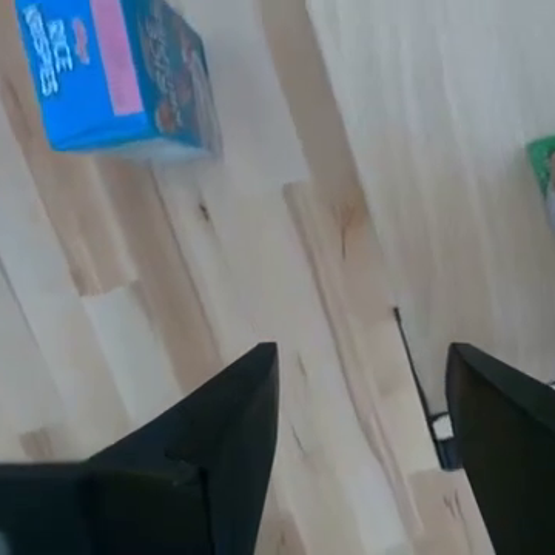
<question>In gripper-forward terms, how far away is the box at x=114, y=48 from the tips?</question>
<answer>115 millimeters</answer>
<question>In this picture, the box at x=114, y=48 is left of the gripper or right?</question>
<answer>Left</answer>
